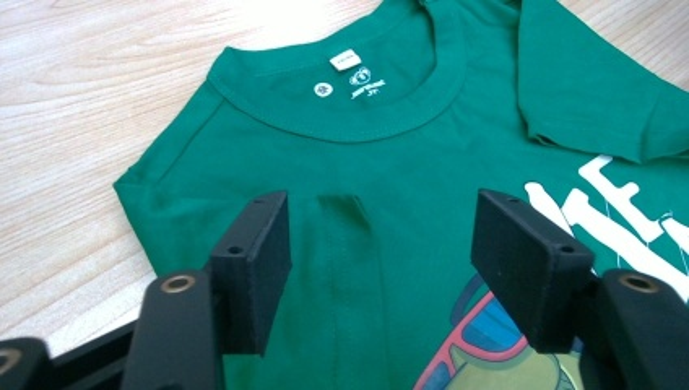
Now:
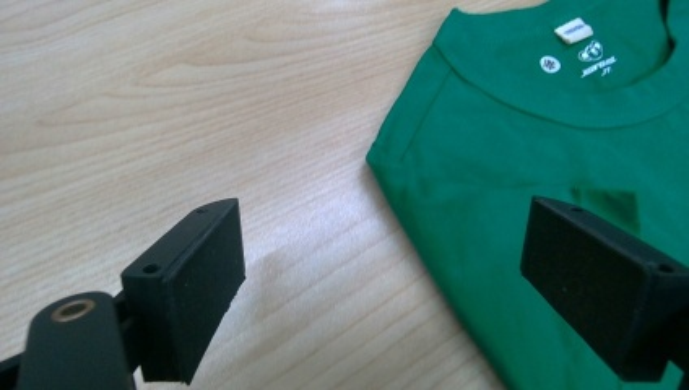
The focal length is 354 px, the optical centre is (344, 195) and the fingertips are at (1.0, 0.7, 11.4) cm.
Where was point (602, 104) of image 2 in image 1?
[363, 121]
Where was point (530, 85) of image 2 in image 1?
[300, 108]
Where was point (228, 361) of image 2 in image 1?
out of view
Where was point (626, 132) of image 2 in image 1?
[383, 144]
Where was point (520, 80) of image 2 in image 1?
[291, 105]
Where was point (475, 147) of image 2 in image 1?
[234, 165]
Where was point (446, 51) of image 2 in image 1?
[217, 84]
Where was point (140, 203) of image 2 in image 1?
out of view
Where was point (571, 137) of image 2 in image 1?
[330, 151]
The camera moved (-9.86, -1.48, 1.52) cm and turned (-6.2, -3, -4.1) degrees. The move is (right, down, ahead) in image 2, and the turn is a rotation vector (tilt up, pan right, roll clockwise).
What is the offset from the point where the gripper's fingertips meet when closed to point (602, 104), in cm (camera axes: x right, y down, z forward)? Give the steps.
In image 1: (363, 121)
Lens distortion: small
Without the rotation = (363, 121) rotated by (6.2, 3, 4.1) degrees = (389, 82)
Parallax in x = 389 - 602 = -213 px
Pixels from centre = 389 - 344 = 45 px
Depth = (focal length × move right - pixels from centre × move ahead) / parallax = (354 × (-9.86) - 45 × 1.52) / (-213) = (-3490.44 - 68.4) / (-213) = -3558.84 / (-213) = 16.7 cm
Right of the camera = (x - centre x) × depth / focal length = (602 - 344) × 16.7 / 354 = 12.2 cm
Down from the camera = (y - centre y) × depth / focal length = (104 - 195) × 16.7 / 354 = -4.3 cm
From the fingertips = (right, down, depth) - fingertips = (12.2, -4.3, 16.7) - (1.0, 0.7, 11.4) = (11.2, -5.0, 5.3) cm
Between the fingers? no
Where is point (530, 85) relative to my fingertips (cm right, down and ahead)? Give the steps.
In image 1: (300, 108)
Lens distortion: small
Without the rotation = (300, 108) rotated by (6.2, 3, 4.1) degrees = (325, 64)
Parallax in x = 325 - 530 = -205 px
Pixels from centre = 325 - 344 = -19 px
Depth = (focal length × move right - pixels from centre × move ahead) / parallax = (354 × (-9.86) - (-19) × 1.52) / (-205) = (-3490.44 - (-28.88)) / (-205) = -3461.56 / (-205) = 16.9 cm
Right of the camera = (x - centre x) × depth / focal length = (530 - 344) × 16.9 / 354 = 8.9 cm
Down from the camera = (y - centre y) × depth / focal length = (85 - 195) × 16.9 / 354 = -5.3 cm
From the fingertips = (right, down, depth) - fingertips = (8.9, -5.3, 16.9) - (1.0, 0.7, 11.4) = (7.9, -6.0, 5.5) cm
Between the fingers? no
